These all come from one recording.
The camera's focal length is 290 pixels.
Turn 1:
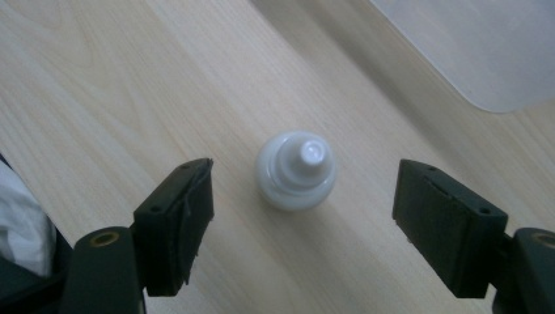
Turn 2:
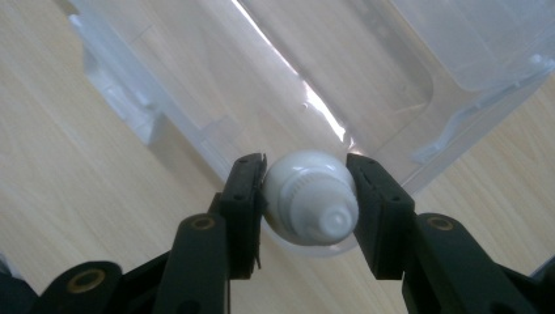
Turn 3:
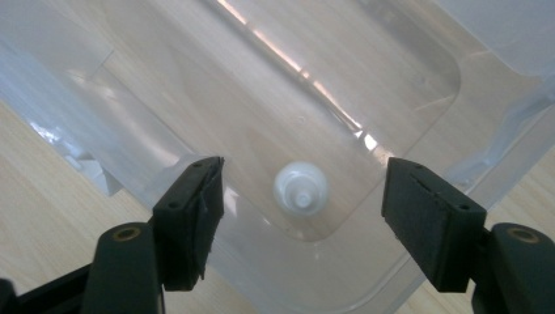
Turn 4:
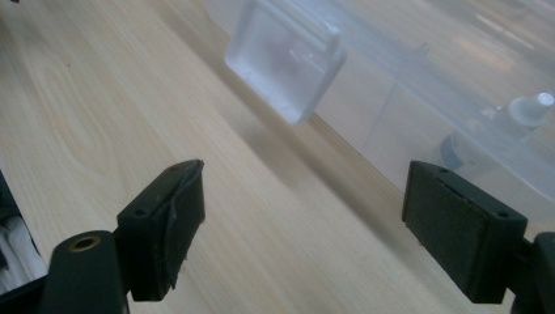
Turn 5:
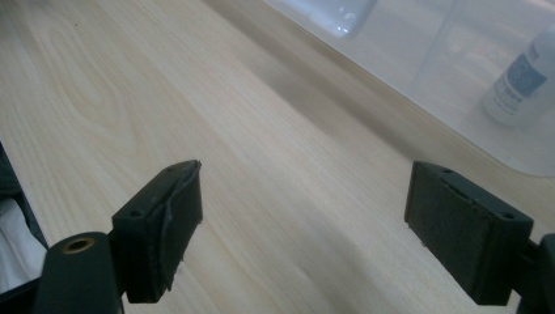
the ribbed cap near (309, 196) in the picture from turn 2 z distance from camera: 3.0 inches
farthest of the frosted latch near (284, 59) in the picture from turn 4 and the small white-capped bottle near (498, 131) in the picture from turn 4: the frosted latch
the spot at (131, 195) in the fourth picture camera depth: 8.0 inches
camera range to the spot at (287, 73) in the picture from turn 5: 7.7 inches
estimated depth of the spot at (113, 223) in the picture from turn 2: 9.8 inches
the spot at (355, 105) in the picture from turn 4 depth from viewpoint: 8.7 inches
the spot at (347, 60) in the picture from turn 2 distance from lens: 9.9 inches
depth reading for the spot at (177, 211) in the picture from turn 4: 3.0 inches
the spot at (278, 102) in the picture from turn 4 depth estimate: 6.4 inches
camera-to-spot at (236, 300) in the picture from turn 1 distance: 5.7 inches
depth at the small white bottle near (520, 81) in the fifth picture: 5.8 inches
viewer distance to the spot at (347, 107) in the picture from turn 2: 10.0 inches
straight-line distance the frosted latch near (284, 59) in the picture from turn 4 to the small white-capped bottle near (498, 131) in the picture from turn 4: 4.2 inches
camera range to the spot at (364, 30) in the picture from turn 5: 8.3 inches
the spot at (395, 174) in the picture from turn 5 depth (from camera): 6.2 inches
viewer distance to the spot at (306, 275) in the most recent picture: 5.4 inches
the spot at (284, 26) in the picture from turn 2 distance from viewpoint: 9.8 inches
